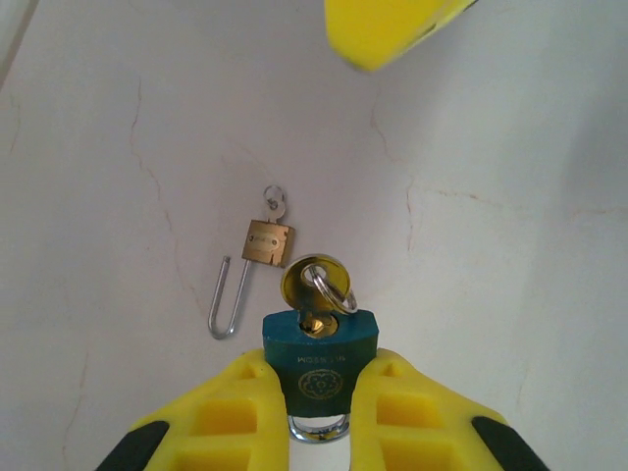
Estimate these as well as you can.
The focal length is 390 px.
> Is the separation between the teal-bodied padlock at x=319, y=345 and the camera under 100 mm?
(A) No
(B) Yes
B
> Tell me: the surface at x=63, y=268 or the surface at x=305, y=26, which is nearer the camera?
(A) the surface at x=63, y=268
(B) the surface at x=305, y=26
B
> If I drew a straight line from the teal-bodied padlock at x=319, y=345 to the surface at x=136, y=49, how long would it be?
(A) 365 mm
(B) 173 mm
A
> The surface at x=63, y=268 from the surface at x=459, y=246, distance?
(A) 315 mm
(B) 102 mm
(C) 180 mm
A
